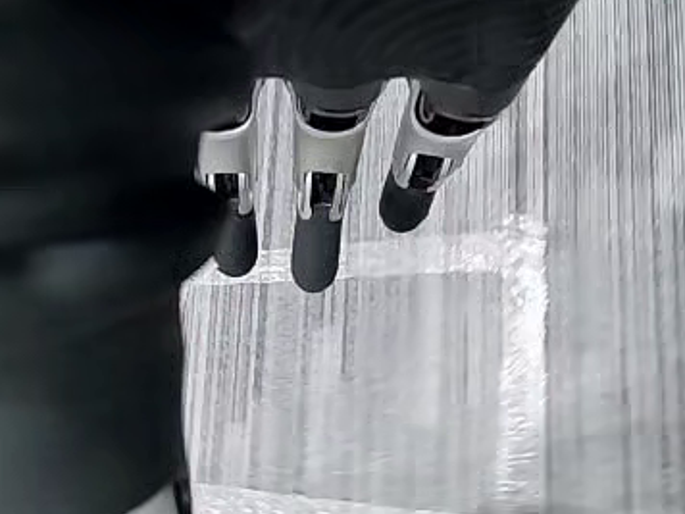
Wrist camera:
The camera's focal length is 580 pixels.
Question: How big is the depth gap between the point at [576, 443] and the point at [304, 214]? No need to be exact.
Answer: 15 inches.

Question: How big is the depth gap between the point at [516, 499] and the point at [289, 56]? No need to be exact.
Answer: 17 inches.

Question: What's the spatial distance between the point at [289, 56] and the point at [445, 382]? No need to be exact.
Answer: It comes to 20 inches.

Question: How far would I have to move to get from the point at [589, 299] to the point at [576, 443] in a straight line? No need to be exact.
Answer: Close to 5 inches.

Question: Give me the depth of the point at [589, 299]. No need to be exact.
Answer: Somewhere near 22 inches.

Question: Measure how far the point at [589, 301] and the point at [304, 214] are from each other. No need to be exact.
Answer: Close to 19 inches.

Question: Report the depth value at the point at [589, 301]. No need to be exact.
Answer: Maybe 22 inches.

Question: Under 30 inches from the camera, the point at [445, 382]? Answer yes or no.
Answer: Yes.

